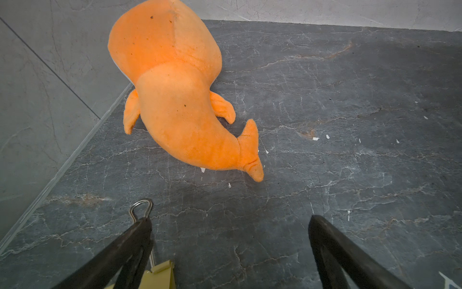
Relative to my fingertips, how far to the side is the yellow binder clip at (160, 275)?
The arm's lateral step to align the jaws with the yellow binder clip at (160, 275) is 5.1 centimetres left.
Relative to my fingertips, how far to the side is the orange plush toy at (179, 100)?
The arm's lateral step to align the jaws with the orange plush toy at (179, 100) is 4.6 centimetres left.
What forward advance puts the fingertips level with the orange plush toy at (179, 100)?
Only counting the approach direction, the orange plush toy at (179, 100) is forward of the fingertip plane by 8.3 centimetres.
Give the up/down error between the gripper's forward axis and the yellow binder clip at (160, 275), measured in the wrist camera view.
Looking through the wrist camera, the vertical separation between the gripper's forward line and the yellow binder clip at (160, 275) is 4.8 centimetres down.
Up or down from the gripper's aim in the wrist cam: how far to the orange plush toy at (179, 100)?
The up/down move of the end effector in its own frame that lines it up with the orange plush toy at (179, 100) is 5.1 centimetres up.
